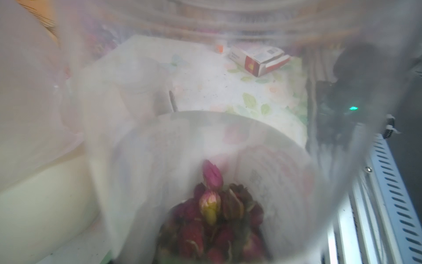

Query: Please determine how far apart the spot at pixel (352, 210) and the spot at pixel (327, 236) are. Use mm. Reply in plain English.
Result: My estimate is 65 mm.
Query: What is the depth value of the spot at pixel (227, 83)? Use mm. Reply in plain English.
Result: Depth: 336 mm.
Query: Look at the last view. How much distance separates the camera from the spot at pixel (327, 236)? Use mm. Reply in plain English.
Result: Depth: 226 mm.
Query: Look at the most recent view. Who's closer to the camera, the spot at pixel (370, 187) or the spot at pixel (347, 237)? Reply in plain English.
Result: The spot at pixel (347, 237) sits closer.
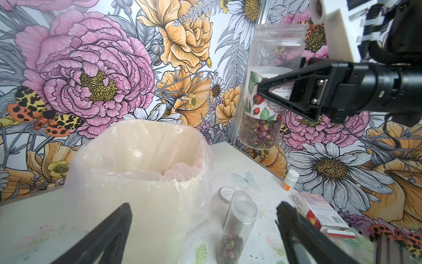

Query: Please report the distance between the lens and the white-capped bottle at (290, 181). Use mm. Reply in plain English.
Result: 655 mm, roughly.
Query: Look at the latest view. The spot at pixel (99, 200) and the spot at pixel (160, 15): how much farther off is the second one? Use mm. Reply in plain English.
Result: That's about 285 mm.
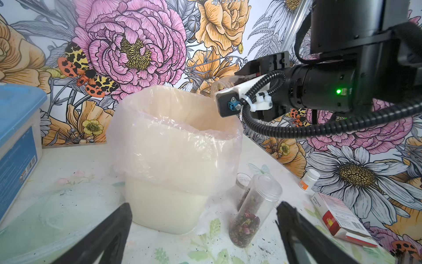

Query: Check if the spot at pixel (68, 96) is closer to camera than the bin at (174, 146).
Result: No
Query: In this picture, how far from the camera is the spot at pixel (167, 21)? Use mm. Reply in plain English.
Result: Depth: 476 mm.
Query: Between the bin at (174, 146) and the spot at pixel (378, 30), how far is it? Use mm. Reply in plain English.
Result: approx 257 mm
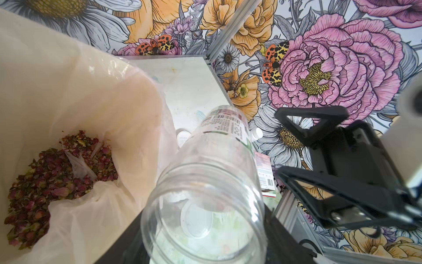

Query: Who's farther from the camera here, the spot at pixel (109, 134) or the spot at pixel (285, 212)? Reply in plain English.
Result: The spot at pixel (285, 212), I'd say.
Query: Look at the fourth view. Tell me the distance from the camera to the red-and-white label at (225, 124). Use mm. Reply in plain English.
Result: Roughly 140 mm from the viewpoint.
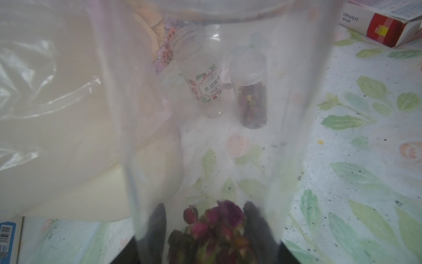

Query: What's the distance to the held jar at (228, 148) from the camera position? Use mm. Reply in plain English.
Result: Its depth is about 290 mm.
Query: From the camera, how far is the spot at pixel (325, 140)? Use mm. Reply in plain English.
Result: 241 mm from the camera.
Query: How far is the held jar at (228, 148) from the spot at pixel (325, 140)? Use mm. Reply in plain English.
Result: Approximately 156 mm.
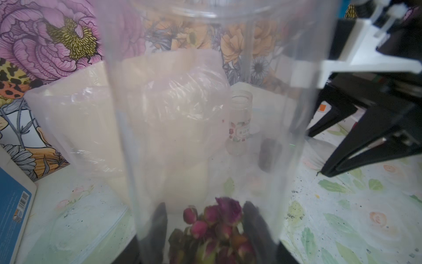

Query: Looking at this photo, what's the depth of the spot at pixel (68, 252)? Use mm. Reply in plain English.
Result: That's 281 mm.
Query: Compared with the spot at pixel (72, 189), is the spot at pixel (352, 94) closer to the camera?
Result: Yes
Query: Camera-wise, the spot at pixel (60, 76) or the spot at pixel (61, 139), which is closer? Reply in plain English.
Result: Should be the spot at pixel (61, 139).
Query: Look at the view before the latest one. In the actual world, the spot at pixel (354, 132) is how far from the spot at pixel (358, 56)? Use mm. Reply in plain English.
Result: It's about 168 mm.
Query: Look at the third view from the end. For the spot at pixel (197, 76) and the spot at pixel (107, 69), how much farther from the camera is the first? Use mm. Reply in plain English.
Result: 472 mm, approximately.
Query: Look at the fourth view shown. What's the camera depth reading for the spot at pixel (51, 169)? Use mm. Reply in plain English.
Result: Somewhere near 265 mm.
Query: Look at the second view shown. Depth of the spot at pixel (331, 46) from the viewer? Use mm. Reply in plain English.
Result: That's 190 mm.
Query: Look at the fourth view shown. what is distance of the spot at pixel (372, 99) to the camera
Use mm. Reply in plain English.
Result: 463 mm from the camera.
